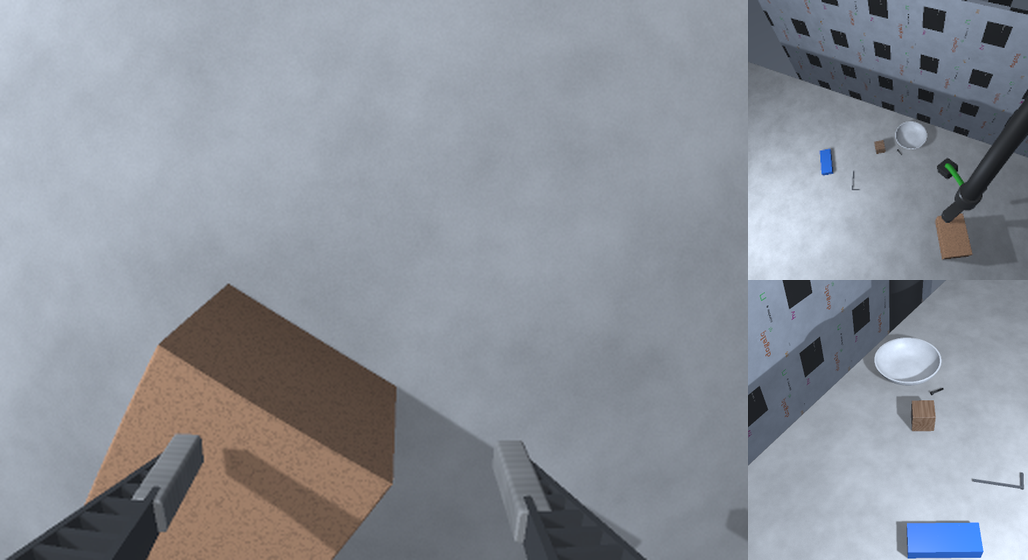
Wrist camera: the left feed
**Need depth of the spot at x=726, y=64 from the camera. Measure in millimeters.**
The camera's distance to the spot at x=726, y=64 comes out to 202 mm.

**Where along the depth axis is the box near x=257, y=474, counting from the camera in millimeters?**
The photo places the box near x=257, y=474 at a depth of 168 mm.

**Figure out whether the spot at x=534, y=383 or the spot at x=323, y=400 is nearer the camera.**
Of the spot at x=323, y=400 and the spot at x=534, y=383, the camera is closer to the spot at x=323, y=400.

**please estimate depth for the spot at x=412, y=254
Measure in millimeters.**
The camera is separated from the spot at x=412, y=254 by 226 mm.

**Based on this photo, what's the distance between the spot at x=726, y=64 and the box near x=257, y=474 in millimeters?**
The distance separating the spot at x=726, y=64 and the box near x=257, y=474 is roughly 226 mm.

